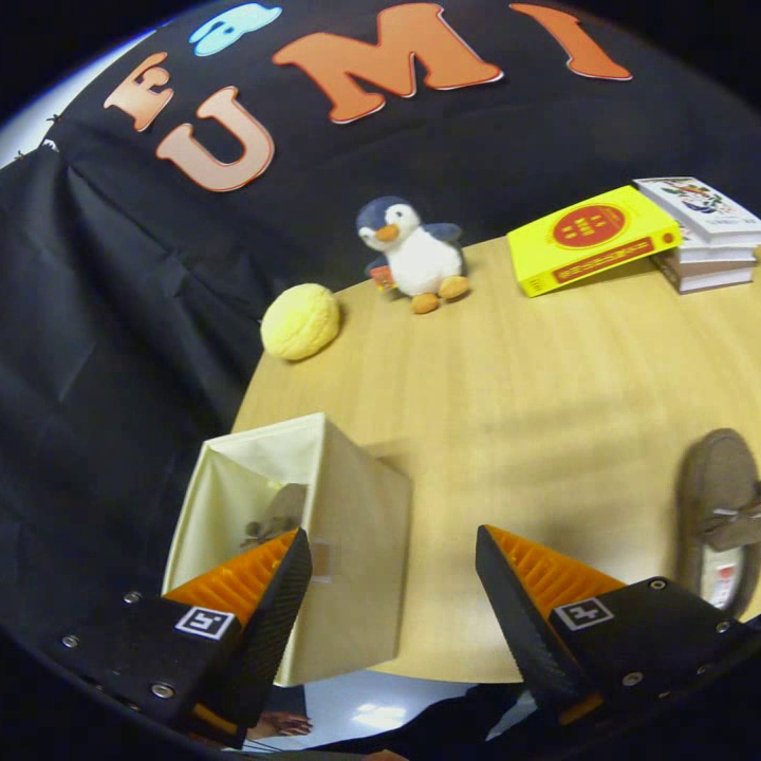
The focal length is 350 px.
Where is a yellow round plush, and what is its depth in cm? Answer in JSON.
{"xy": [298, 321], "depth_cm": 57.4}
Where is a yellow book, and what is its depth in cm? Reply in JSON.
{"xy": [591, 238], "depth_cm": 37.3}
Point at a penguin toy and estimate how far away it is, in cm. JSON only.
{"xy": [412, 254], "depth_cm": 49.8}
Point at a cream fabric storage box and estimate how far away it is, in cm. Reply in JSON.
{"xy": [342, 529], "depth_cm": 24.0}
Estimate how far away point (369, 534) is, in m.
0.269
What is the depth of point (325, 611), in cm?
19.0
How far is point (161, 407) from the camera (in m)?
0.842
